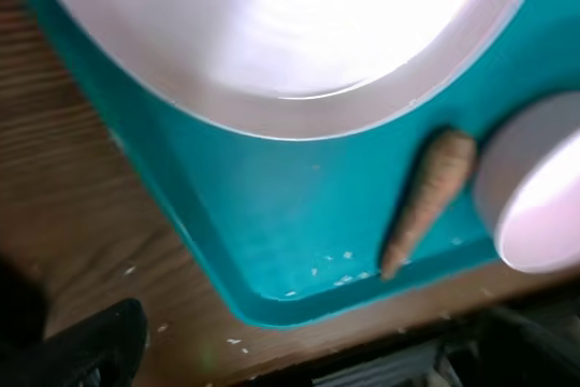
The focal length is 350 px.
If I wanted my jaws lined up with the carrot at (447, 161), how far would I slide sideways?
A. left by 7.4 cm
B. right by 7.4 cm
B. right by 7.4 cm
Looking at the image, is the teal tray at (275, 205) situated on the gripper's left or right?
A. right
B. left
B. left
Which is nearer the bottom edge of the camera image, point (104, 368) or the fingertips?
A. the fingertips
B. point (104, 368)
B. point (104, 368)
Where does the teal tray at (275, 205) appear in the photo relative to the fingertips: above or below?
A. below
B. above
B. above
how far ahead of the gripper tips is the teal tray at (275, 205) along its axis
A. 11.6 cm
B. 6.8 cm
A. 11.6 cm
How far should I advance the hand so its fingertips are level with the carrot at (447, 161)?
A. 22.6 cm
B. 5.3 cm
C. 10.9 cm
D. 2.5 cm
C. 10.9 cm
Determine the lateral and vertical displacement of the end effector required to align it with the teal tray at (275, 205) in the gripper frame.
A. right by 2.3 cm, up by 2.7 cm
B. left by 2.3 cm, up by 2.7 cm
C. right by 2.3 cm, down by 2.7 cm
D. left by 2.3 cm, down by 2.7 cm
D. left by 2.3 cm, down by 2.7 cm
